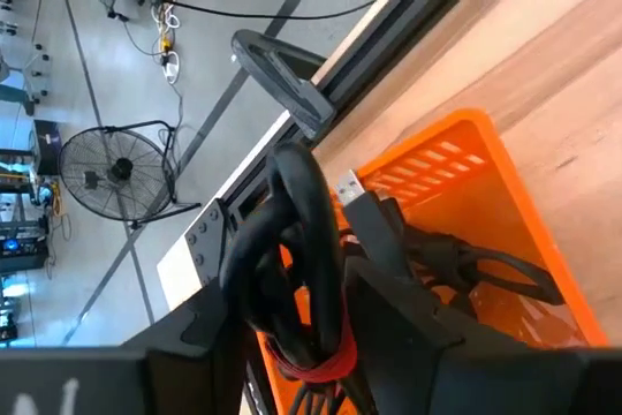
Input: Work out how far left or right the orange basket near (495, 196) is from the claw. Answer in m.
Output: Right by 0.095 metres
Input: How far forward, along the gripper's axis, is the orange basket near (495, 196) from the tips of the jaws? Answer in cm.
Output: 6.7 centimetres
